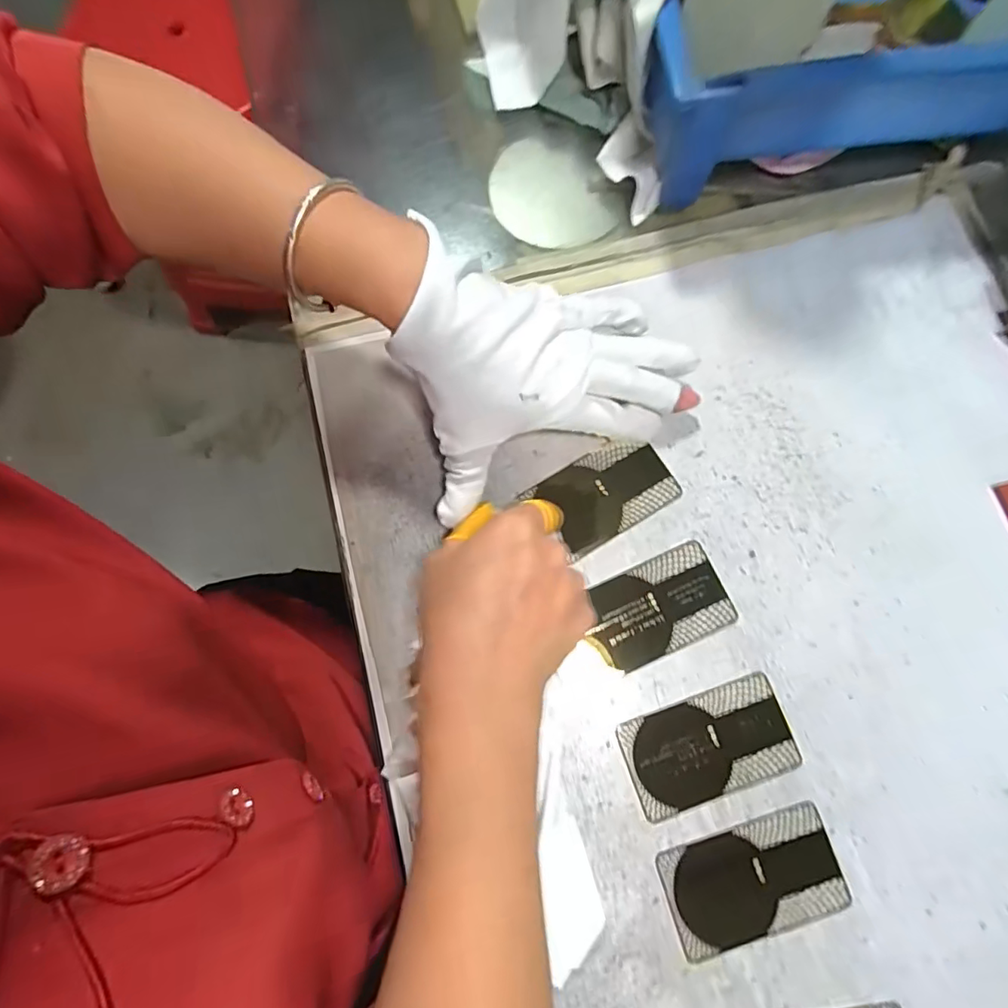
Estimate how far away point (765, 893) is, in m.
0.269
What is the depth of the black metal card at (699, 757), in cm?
28.4
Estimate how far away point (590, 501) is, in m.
0.315
